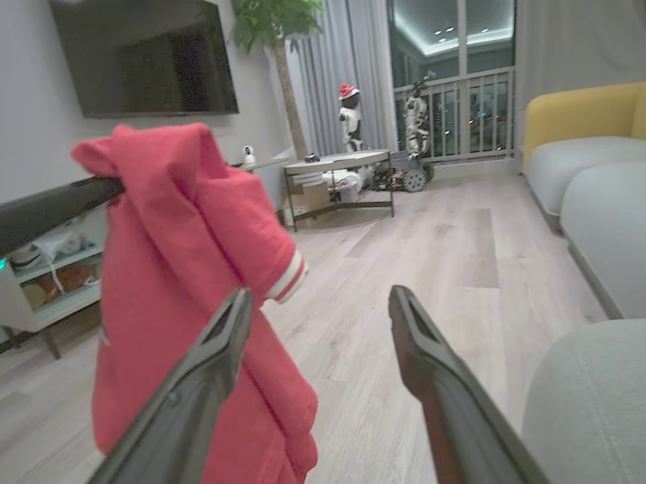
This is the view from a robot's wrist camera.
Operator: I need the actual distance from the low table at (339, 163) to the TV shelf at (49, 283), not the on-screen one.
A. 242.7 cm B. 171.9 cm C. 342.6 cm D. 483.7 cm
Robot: B
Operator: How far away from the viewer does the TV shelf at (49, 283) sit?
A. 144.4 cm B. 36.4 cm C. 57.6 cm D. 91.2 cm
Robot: A
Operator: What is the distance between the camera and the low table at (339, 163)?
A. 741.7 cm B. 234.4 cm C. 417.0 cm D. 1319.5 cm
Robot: B
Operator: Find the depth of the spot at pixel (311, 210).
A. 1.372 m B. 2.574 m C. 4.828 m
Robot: B
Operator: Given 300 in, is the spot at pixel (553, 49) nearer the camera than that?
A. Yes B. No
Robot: A
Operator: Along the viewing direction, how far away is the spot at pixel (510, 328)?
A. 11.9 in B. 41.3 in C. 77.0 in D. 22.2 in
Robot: B
